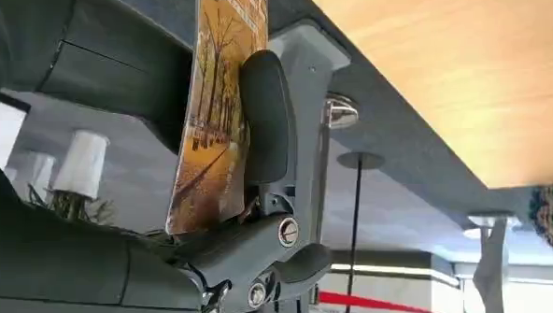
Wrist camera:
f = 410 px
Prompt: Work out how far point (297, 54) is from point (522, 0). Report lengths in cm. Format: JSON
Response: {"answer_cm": 125.9}

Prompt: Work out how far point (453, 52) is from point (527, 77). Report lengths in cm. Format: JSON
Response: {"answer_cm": 6.5}

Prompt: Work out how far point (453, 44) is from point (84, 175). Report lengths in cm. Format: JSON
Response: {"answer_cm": 276.8}

